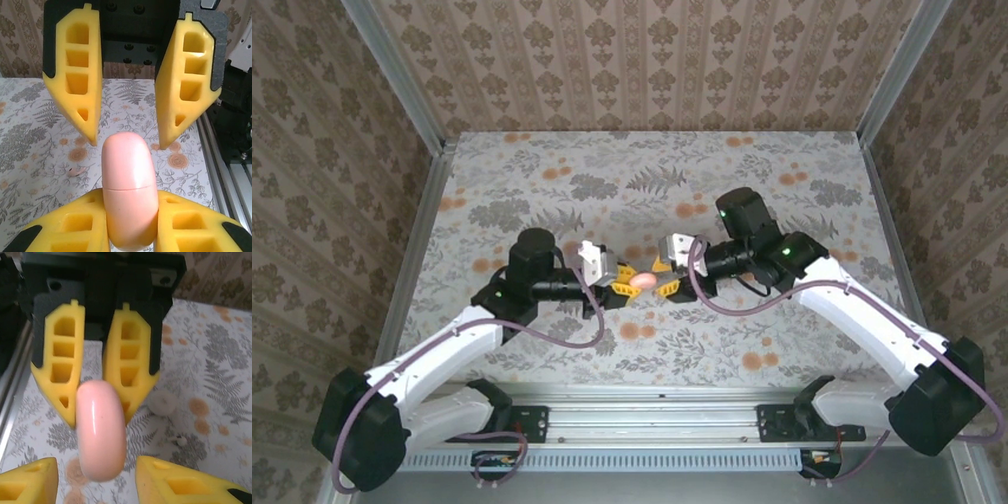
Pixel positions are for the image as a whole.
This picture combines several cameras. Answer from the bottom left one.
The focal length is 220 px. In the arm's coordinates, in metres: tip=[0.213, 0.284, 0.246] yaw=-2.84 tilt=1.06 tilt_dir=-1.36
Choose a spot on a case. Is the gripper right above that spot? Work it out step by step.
Case: at (100, 432)
Spot straight below the gripper: (97, 467)
Offset right in the image ≈ -0.001 m
Offset up in the image ≈ 0.010 m
Image right, in the arm's axes = (cos(yaw), sin(yaw)) = (cos(-2.84), sin(-2.84)) = (-0.955, -0.297)
Image up, in the arm's axes = (-sin(yaw), cos(yaw)) = (0.297, -0.955)
Move = offset right × image right + offset up × image up = -0.001 × (-0.955, -0.297) + 0.010 × (0.297, -0.955) = (0.004, -0.009) m
Target = tip + move = (0.213, 0.284) + (0.004, -0.009) = (0.217, 0.275) m
Length of the move = √(0.004² + (-0.009)²) = 0.010 m
Lined up (within 0.02 m)? 0.010 < 0.02, so yes
